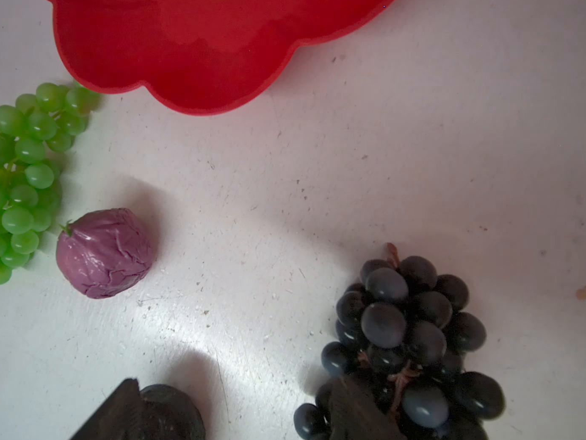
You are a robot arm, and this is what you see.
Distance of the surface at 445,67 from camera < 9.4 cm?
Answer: No.
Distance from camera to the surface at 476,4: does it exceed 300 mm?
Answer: No.
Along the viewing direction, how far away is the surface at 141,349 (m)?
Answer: Approximately 0.202 m.
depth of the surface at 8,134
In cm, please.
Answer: Approximately 17.1 cm.
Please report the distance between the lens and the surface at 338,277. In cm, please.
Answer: Approximately 19.5 cm.
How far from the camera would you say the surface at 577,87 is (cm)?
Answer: Approximately 19.1 cm.
